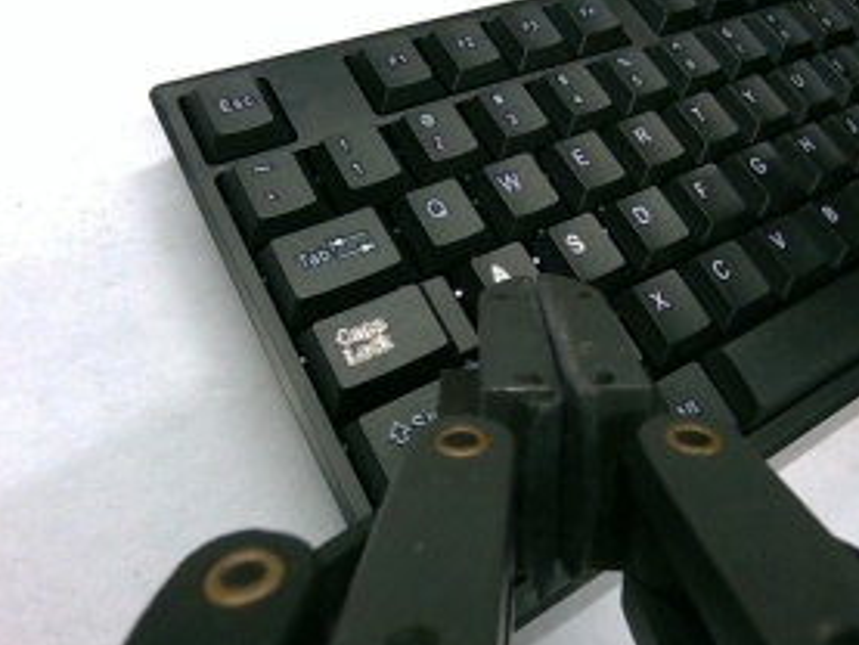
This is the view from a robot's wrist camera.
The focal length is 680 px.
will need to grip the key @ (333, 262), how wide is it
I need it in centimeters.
1.7 centimeters.

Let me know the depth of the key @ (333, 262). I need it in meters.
0.129 meters.

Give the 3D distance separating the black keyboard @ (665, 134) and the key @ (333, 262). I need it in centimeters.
8.7 centimeters.

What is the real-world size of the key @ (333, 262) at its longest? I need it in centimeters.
2.5 centimeters.

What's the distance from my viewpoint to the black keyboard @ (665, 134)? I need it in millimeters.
163 millimeters.

